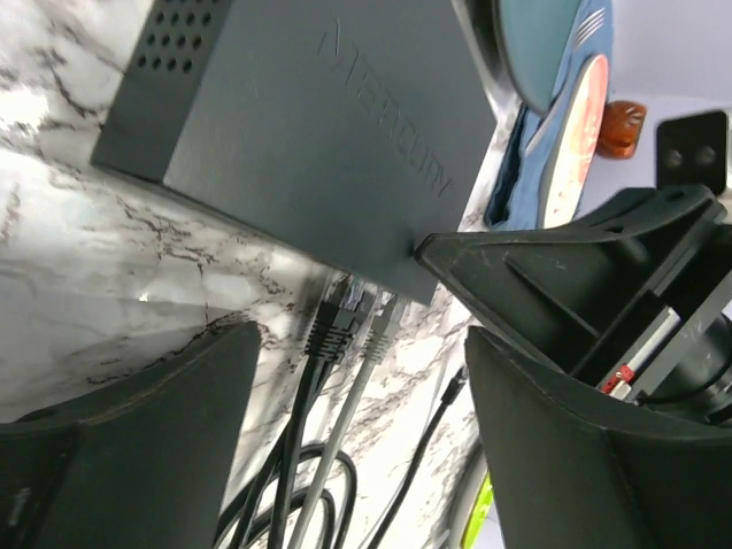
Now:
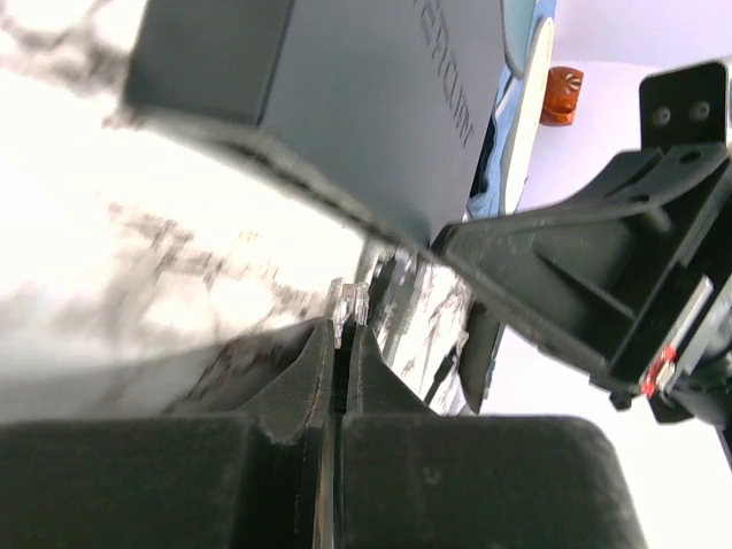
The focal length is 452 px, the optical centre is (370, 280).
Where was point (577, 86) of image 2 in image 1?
[639, 121]
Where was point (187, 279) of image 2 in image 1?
[185, 263]
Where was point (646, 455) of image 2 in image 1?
hidden
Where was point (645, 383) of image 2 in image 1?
hidden
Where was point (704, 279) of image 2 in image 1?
[667, 309]
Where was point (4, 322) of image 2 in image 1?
[55, 273]
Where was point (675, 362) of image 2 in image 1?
[631, 382]
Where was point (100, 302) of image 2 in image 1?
[118, 271]
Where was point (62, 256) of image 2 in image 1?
[95, 238]
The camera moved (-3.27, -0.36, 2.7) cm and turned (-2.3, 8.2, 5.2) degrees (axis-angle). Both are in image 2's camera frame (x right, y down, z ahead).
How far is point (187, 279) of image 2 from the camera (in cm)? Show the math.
In image 1: (185, 263)
Lens distortion: small
With the camera's turn undone = (185, 263) rotated by (2.3, -8.2, -5.2) degrees = (102, 264)
Disparity in x = 102 - 187 = -85 px
Pixels from centre = 102 - 370 = -268 px
Depth = (focal length * move right - pixels from centre * move ahead) / disparity = (452 * (-3.27) - (-268) * 2.7) / (-85) = (-1478.04 - (-723.6)) / (-85) = -754.44 / (-85) = 8.9 cm
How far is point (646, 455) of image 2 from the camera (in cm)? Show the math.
In image 1: hidden, so can't triangulate
Estimated depth ~ 65.3 cm
